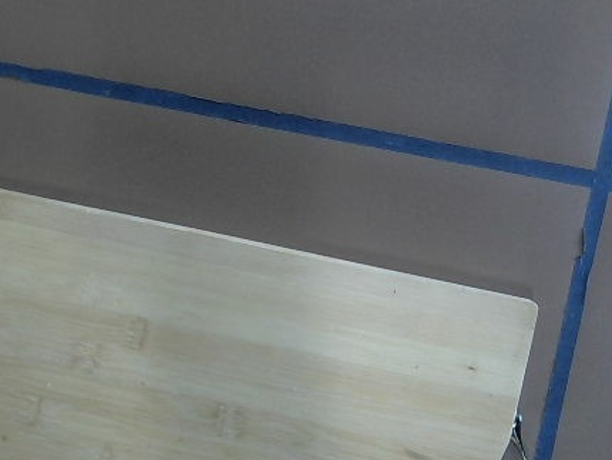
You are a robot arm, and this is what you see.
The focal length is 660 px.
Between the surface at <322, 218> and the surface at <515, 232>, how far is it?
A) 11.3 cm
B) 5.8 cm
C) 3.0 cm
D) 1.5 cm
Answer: A)
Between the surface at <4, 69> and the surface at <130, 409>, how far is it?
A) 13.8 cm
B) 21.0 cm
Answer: B)
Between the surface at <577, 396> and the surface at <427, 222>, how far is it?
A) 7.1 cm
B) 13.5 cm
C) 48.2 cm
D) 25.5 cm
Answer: B)
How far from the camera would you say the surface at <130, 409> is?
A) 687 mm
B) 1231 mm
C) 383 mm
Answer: C)
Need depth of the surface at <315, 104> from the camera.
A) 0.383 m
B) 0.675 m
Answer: A)
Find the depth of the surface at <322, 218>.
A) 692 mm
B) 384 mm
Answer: B)
